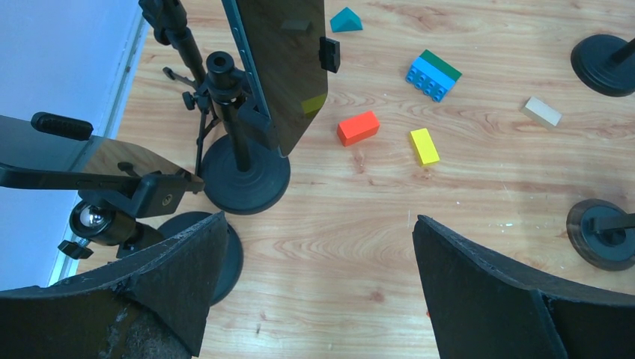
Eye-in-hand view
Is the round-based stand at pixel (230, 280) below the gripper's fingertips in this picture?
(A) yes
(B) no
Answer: A
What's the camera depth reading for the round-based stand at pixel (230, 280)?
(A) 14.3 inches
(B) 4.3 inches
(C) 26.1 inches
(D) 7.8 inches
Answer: A
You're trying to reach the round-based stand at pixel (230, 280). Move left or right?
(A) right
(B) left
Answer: B
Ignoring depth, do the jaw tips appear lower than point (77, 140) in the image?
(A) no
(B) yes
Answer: B
